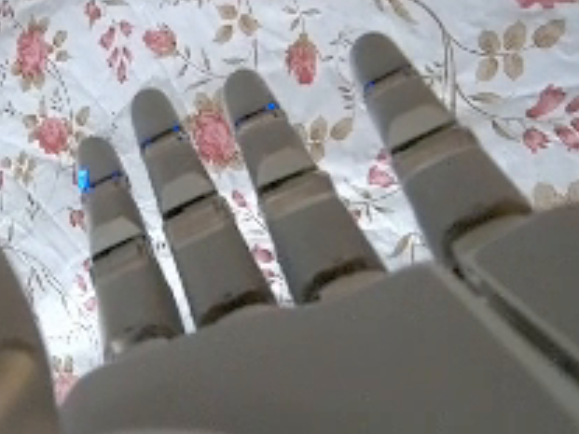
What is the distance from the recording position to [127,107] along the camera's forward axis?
2.359ft

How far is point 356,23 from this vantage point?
24.78 inches

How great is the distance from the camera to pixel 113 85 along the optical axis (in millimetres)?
723

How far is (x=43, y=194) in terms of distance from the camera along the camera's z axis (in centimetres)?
76.9

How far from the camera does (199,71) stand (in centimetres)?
68.7

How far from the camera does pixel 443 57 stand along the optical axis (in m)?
0.611

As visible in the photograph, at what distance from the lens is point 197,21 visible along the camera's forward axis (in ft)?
2.223
